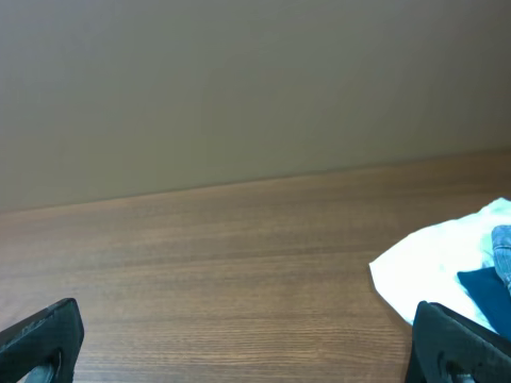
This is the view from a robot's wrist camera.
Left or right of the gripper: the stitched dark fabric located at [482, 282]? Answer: Right
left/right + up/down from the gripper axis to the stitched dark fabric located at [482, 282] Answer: Right: 20.1 centimeters, then down: 13.0 centimeters
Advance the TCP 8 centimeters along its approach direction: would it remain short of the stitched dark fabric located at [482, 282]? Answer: Yep
